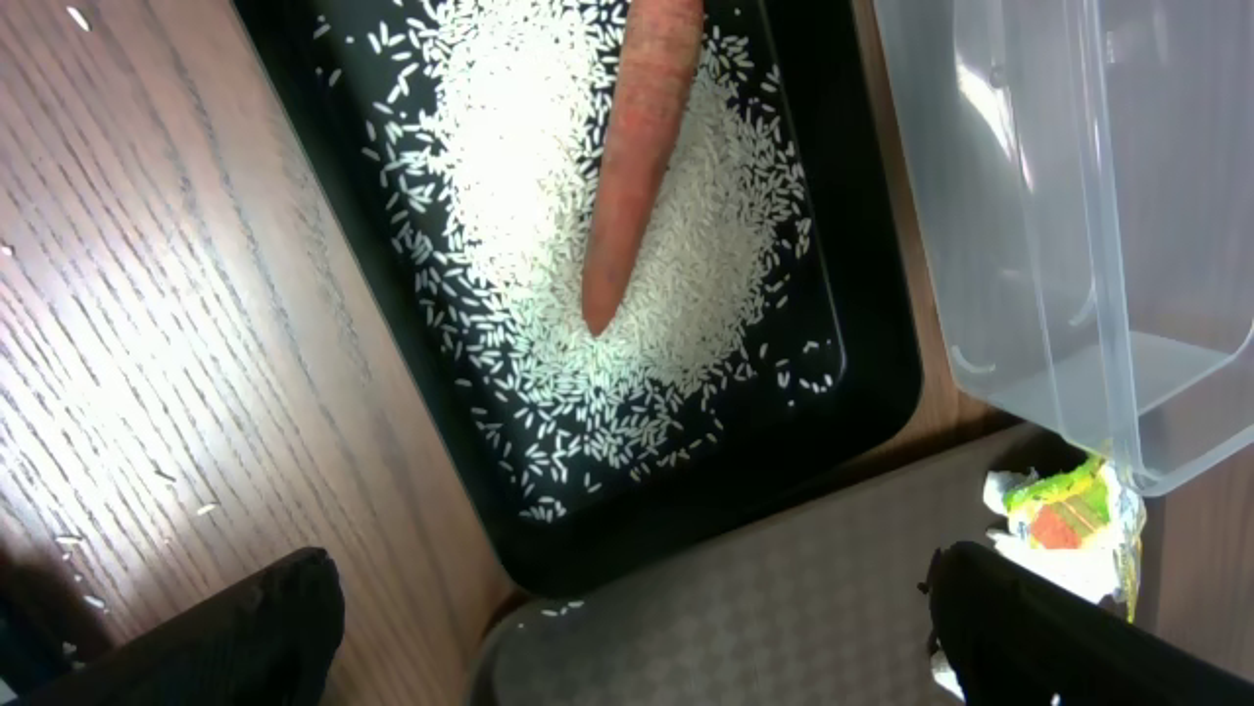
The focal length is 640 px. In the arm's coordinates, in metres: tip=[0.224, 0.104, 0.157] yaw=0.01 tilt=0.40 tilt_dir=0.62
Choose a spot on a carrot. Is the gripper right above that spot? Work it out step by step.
Carrot: pixel (659, 57)
Where the gripper would land: (491, 345)
Error right in the picture ≈ 0.056 m
Error up in the picture ≈ 0.102 m
Picture right, in the arm's axes = (cos(yaw), sin(yaw)) = (cos(0.01), sin(0.01)) = (1.000, 0.010)
Picture up, in the arm's axes = (-sin(yaw), cos(yaw)) = (-0.010, 1.000)
Move = error right × picture right + error up × picture up = 0.056 × (1.000, 0.010) + 0.102 × (-0.010, 1.000) = (0.055, 0.103) m
Goal = tip + move = (0.224, 0.104) + (0.055, 0.103) = (0.279, 0.207) m
Distance to move = √(0.055² + 0.103²) = 0.117 m
Lined up (within 0.02 m)? 0.117 ≥ 0.02, so no
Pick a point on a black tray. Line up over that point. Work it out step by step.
Black tray: pixel (769, 469)
Where the gripper would land: (491, 345)
Error right in the picture ≈ 0.118 m
Error up in the picture ≈ -0.062 m
Picture right, in the arm's axes = (cos(yaw), sin(yaw)) = (cos(0.01), sin(0.01)) = (1.000, 0.010)
Picture up, in the arm's axes = (-sin(yaw), cos(yaw)) = (-0.010, 1.000)
Move = error right × picture right + error up × picture up = 0.118 × (1.000, 0.010) + (-0.062) × (-0.010, 1.000) = (0.119, -0.061) m
Goal = tip + move = (0.224, 0.104) + (0.119, -0.061) = (0.343, 0.043) m
Distance to move = √(0.119² + (-0.061)²) = 0.134 m
Lined up before moving (within 0.02 m)? 0.134 ≥ 0.02, so no
